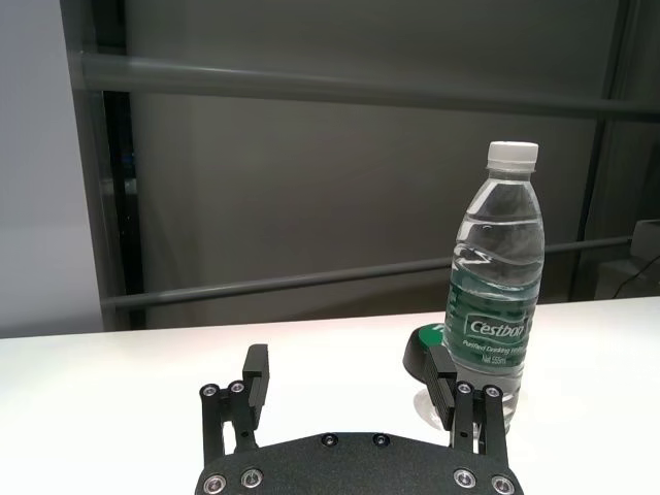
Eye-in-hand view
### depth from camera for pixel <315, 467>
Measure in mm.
about 100 millimetres

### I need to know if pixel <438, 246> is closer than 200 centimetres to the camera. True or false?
true

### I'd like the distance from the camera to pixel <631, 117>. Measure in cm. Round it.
about 100 centimetres

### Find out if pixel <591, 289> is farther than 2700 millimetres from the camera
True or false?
false

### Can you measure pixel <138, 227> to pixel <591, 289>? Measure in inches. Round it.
about 55 inches

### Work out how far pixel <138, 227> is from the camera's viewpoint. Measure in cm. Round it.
about 82 centimetres

